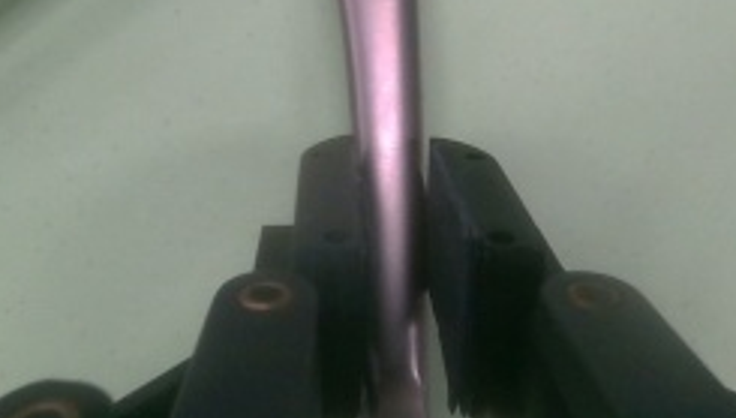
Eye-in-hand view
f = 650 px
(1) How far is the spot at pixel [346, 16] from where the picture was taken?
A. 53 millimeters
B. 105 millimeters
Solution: B
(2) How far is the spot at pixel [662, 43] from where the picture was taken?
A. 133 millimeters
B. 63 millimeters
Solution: A
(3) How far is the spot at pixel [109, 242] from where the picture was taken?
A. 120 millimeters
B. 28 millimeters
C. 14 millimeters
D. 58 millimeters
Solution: A
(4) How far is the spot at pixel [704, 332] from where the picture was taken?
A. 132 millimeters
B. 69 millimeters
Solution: A
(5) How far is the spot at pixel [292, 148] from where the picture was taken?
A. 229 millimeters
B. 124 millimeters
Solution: B
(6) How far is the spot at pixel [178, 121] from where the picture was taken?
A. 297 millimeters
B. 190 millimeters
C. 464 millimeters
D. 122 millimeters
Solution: D
